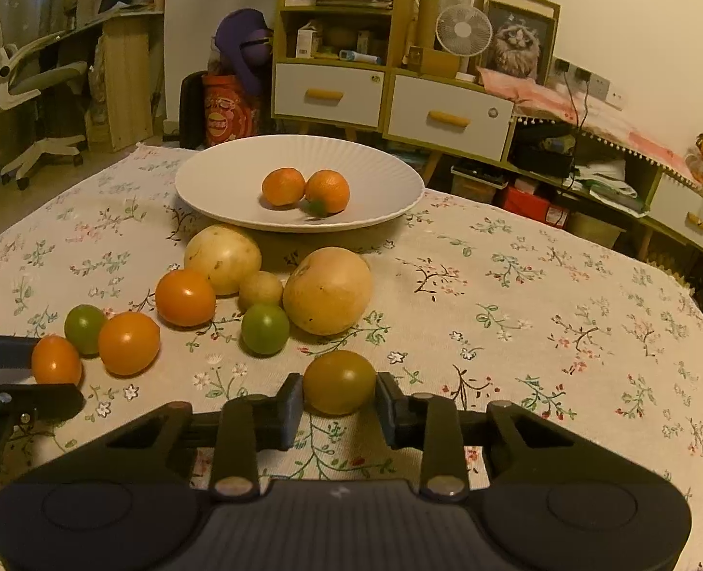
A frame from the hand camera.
> At what distance from the camera does point (448, 469) appear, in cm? Just the number.
6.1
> Depth to point (358, 500), please. Report lengths in cm. Just the number.
5.2
> How far is point (174, 140) beyond point (323, 84) as seen from the camera, in cm? Just the number.
51.3
> camera to point (362, 476) distance pls
Report lengths in cm. Just the number.
13.4
